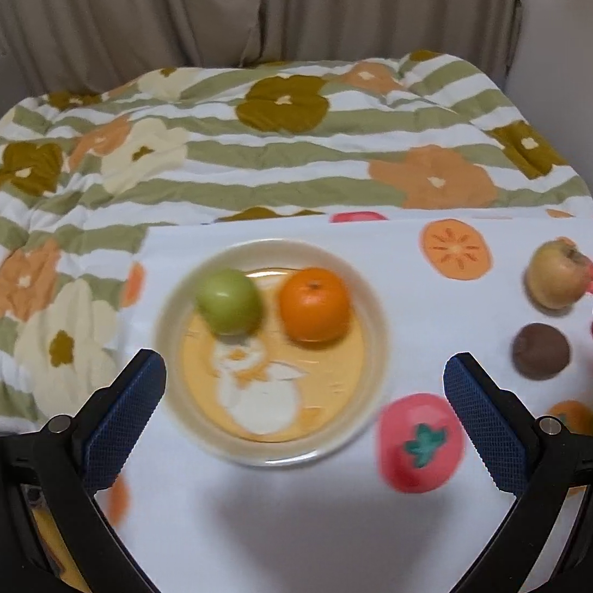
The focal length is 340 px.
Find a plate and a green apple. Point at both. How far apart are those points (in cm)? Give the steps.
Plate: pixel (261, 397), depth ~ 24.7 cm
Green apple: pixel (227, 297), depth ~ 25.3 cm
Gap in the image plane ~ 8.4 cm
Depth gap = 25.3 - 24.7 = 0.6 cm
Total distance = sqrt(gap in the image plane**2 + depth gap**2) = sqrt(8.4**2 + 0.6**2) = 8.4 cm
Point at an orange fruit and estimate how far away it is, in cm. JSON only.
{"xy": [454, 248], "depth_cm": 34.0}
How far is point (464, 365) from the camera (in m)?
0.10
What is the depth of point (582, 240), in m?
0.34
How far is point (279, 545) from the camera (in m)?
0.18
